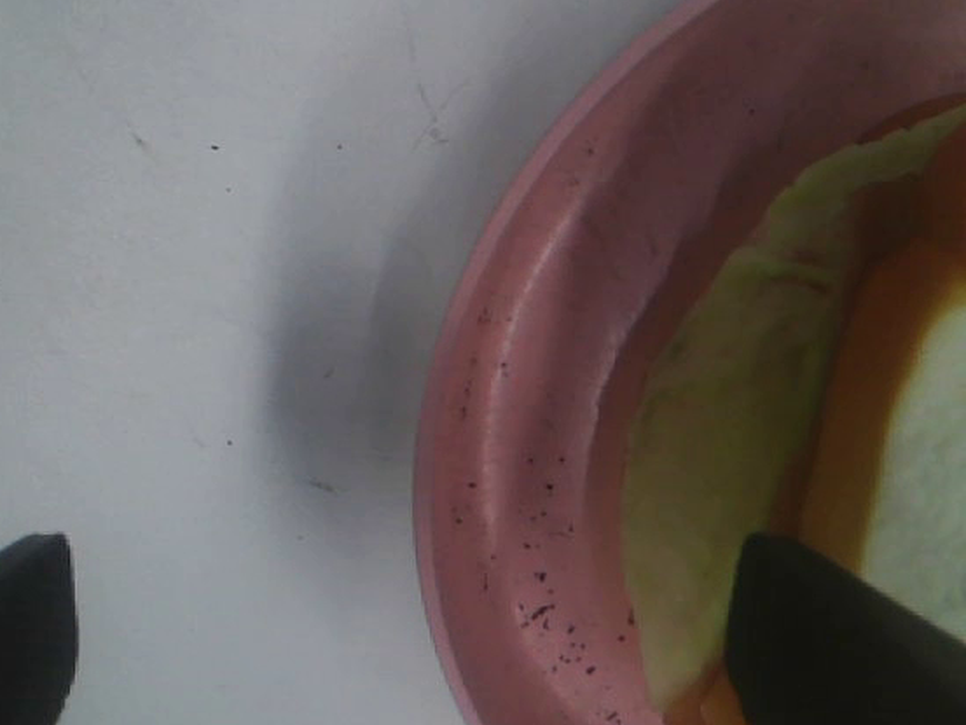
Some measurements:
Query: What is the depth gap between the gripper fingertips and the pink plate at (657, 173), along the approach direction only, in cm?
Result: 7.2 centimeters
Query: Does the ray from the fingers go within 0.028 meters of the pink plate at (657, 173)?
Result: no
